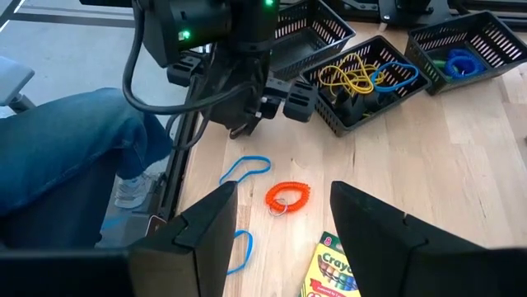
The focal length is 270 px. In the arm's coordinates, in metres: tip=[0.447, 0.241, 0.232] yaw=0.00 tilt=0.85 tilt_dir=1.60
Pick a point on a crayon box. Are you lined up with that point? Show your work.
Crayon box: pixel (330, 280)
Where the gripper would land if it went straight down: (278, 256)
Error right in the image ≈ 0.058 m
Error up in the image ≈ -0.027 m
Image right, in the arm's axes = (cos(yaw), sin(yaw)) = (cos(0.00), sin(0.00)) = (1.000, 0.000)
Image up, in the arm's axes = (-sin(yaw), cos(yaw)) = (0.000, 1.000)
Move = error right × image right + error up × image up = 0.058 × (1.000, 0.000) + (-0.027) × (0.000, 1.000) = (0.058, -0.027) m
New position = tip + move = (0.447, 0.241) + (0.058, -0.027) = (0.505, 0.214) m
Length of the move = √(0.058² + (-0.027)²) = 0.064 m
Lined up (within 0.02 m)? 0.064 ≥ 0.02, so no
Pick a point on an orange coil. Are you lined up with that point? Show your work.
Orange coil: pixel (290, 186)
Where the gripper would land if it went straight down: (278, 256)
Error right in the image ≈ 0.018 m
Error up in the image ≈ 0.087 m
Image right, in the arm's axes = (cos(yaw), sin(yaw)) = (cos(0.00), sin(0.00)) = (1.000, 0.000)
Image up, in the arm's axes = (-sin(yaw), cos(yaw)) = (0.000, 1.000)
Move = error right × image right + error up × image up = 0.018 × (1.000, 0.000) + 0.087 × (0.000, 1.000) = (0.018, 0.087) m
New position = tip + move = (0.447, 0.241) + (0.018, 0.087) = (0.465, 0.328) m
Length of the move = √(0.018² + 0.087²) = 0.089 m
Lined up (within 0.02 m)? 0.089 ≥ 0.02, so no
